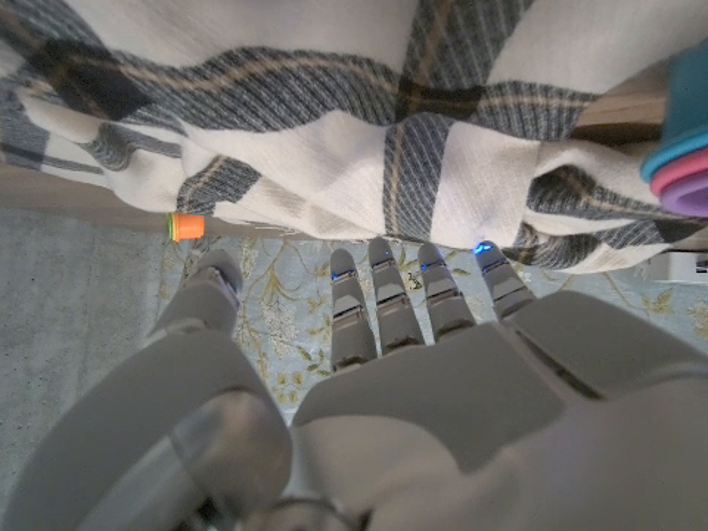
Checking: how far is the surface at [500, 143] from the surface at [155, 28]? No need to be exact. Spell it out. Seventeen centimetres.
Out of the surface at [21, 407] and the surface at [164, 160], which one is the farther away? The surface at [21, 407].
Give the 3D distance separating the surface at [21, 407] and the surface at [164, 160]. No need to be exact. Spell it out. Ninety-three centimetres.
